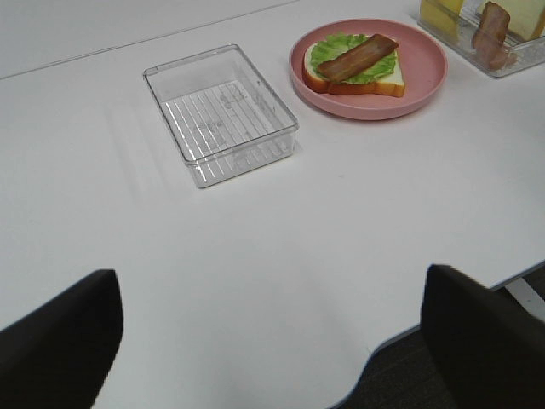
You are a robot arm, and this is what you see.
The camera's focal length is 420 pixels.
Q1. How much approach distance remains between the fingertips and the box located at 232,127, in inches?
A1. 16.9

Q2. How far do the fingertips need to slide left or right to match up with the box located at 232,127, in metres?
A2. left by 0.044

